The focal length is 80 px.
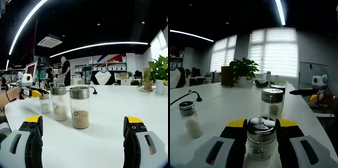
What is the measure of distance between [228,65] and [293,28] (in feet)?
10.028

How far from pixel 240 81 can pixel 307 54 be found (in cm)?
219.5

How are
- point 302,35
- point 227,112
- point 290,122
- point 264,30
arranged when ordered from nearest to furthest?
point 290,122 → point 227,112 → point 302,35 → point 264,30

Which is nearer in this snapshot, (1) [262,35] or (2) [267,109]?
(2) [267,109]

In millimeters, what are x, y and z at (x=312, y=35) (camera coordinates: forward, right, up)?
(1697, 1891, 1652)

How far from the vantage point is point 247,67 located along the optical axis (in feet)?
3.087

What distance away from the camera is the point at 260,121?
0.367ft

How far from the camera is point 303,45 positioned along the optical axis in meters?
1.904

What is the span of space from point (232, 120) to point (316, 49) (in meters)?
2.758

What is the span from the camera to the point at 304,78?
180.2cm

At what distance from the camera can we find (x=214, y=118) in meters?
0.244

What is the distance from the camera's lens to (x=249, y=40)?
2742 mm

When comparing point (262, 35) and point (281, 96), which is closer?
point (281, 96)

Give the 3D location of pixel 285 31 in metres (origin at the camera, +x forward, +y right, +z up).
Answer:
(2.135, 1.068, 1.876)

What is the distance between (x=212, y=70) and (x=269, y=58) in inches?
120.54

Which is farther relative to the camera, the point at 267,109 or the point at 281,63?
the point at 281,63

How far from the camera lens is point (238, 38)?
116.59 inches

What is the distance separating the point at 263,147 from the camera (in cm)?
8.8

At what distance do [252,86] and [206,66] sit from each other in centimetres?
426.9

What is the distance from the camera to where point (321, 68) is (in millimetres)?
1549

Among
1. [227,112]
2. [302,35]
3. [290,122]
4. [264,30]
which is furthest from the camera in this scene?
[264,30]

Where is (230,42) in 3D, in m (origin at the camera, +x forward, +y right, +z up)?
(3.250, -1.171, 1.924)

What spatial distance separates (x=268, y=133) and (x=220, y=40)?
4.529 m
